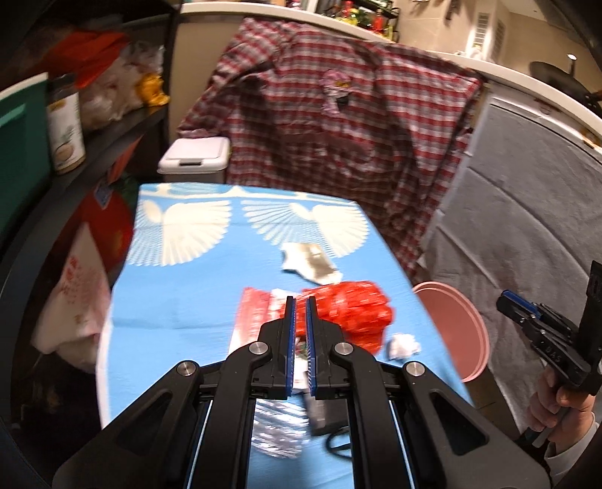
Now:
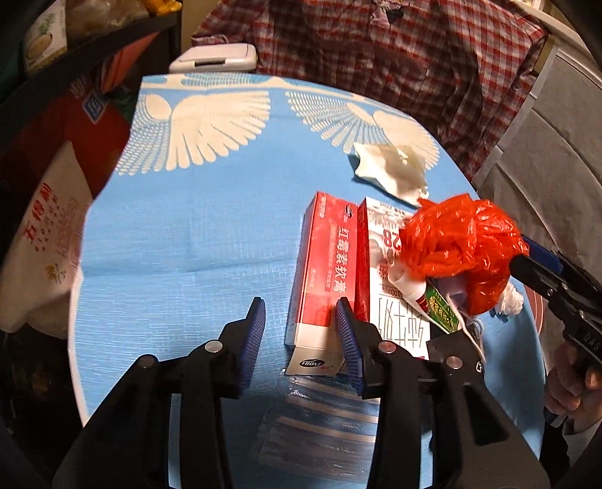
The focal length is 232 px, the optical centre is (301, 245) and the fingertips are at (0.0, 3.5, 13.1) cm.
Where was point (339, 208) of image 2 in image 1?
[257, 296]
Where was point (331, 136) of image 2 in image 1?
[272, 236]
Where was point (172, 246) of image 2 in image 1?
[164, 314]
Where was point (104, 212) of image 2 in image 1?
[123, 290]
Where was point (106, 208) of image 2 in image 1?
[124, 287]
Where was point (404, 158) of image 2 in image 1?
[316, 253]
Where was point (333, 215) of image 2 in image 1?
[252, 301]
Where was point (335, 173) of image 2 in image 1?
[270, 266]
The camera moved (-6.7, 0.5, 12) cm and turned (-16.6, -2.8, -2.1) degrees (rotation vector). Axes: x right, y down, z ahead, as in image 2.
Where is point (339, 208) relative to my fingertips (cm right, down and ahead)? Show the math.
Same point in image 1: (257, 296)
Lens distortion: small
With the camera's turn undone = (257, 296) rotated by (16.6, 2.8, 2.1) degrees = (269, 226)
Disparity in x = 269 - 339 = -70 px
Pixels from centre = 269 - 301 = -32 px
Depth = (focal length * move right - pixels from centre * move ahead) / disparity = (232 * (-6.7) - (-32) * 12) / (-70) = (-1554.4 - (-384)) / (-70) = -1170.4 / (-70) = 16.7 cm
Right of the camera = (x - centre x) * depth / focal length = (339 - 301) * 16.7 / 232 = 2.7 cm
Down from the camera = (y - centre y) * depth / focal length = (208 - 245) * 16.7 / 232 = -2.7 cm
From the fingertips = (right, down, depth) - fingertips = (2.7, -2.7, 16.7) - (0.0, 3.5, 13.1) = (2.7, -6.2, 3.6) cm
Would the fingertips close on that exact spot? no
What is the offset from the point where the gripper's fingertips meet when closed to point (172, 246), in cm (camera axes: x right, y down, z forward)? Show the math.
Same point in image 1: (164, 314)
Lens distortion: too large to triangulate
Depth by eye: about 14.6 cm
Right of the camera: about -9.2 cm
Down from the camera: about 0.1 cm
From the fingertips = (right, down, depth) - fingertips = (-9.2, 0.1, 14.6) - (0.0, 3.5, 13.1) = (-9.2, -3.4, 1.5) cm
Would the fingertips close on that exact spot? no
